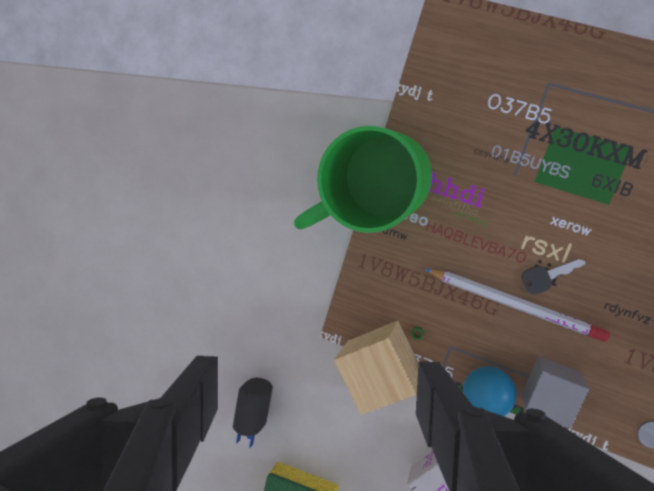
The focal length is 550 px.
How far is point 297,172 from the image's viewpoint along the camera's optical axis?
463 mm

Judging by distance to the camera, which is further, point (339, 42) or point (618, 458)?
point (339, 42)

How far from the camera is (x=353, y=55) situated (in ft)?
3.763

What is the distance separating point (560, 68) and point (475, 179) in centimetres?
9.8

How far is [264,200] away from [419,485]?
26.7 cm

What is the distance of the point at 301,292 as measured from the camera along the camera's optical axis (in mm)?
478

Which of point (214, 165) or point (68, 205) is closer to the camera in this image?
point (214, 165)

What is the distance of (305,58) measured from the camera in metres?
1.175

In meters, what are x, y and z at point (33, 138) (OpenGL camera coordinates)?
(-0.283, 0.103, -0.529)

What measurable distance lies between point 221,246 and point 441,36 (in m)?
0.253

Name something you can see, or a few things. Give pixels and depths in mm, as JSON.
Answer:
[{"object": "ball", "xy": [490, 390], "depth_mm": 407}, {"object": "mug", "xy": [370, 180], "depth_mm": 442}, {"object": "cube", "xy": [555, 391], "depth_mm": 399}, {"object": "key", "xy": [546, 276], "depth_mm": 417}, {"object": "plug", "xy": [252, 408], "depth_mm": 466}, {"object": "block", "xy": [379, 367], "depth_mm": 417}]

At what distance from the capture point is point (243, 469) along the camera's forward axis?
1.707 ft

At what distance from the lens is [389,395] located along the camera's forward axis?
1.372 feet

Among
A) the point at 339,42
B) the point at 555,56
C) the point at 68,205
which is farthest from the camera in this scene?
the point at 339,42

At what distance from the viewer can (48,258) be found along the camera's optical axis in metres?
0.545

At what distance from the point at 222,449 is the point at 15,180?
332 mm

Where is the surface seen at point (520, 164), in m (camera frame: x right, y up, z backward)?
(0.145, 0.061, -0.413)

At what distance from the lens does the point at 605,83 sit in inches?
15.36
